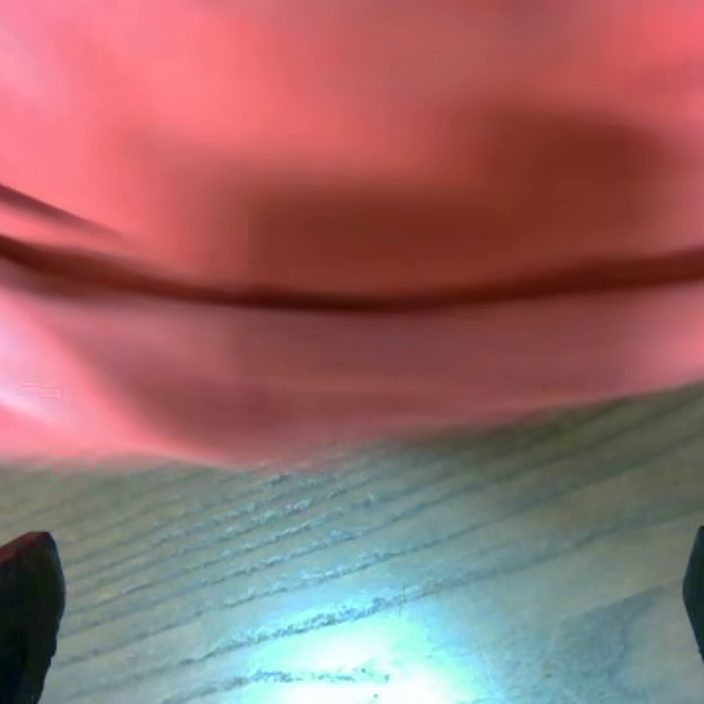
Report the horizontal and vertical correction that brings the gripper in line with the red cloth near (184, 227). (in centimeters)
=> left: 5.2 and up: 2.8
Robot, how far forward along the approach axis is the red cloth near (184, 227) from your fingertips? (in centimeters) Leave out the unit.
=> 10.3
